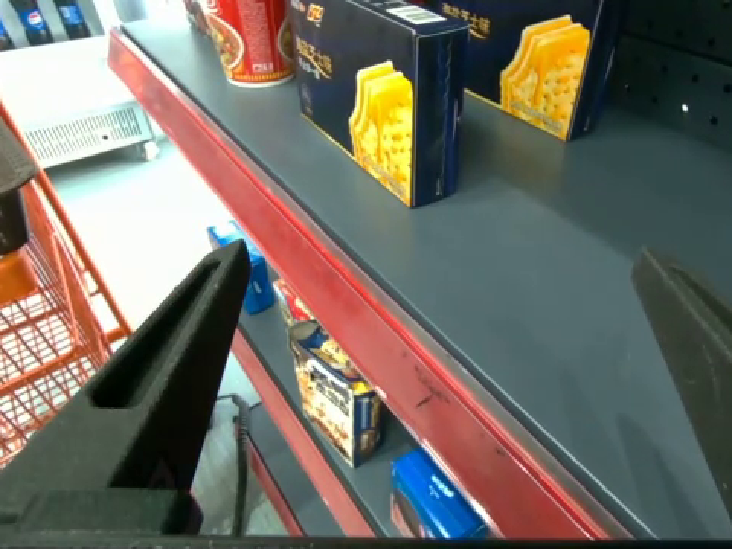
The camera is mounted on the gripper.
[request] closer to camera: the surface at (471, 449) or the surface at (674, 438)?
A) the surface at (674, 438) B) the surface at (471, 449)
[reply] A)
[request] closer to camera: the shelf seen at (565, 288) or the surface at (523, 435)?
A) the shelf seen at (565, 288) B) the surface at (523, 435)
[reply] B)
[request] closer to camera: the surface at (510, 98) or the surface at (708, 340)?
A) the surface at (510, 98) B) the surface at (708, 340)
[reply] B)
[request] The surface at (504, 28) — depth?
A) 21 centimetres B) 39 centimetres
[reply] B)
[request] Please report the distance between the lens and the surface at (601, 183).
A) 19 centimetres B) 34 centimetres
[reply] B)
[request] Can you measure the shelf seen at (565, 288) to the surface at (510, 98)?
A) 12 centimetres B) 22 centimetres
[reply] B)
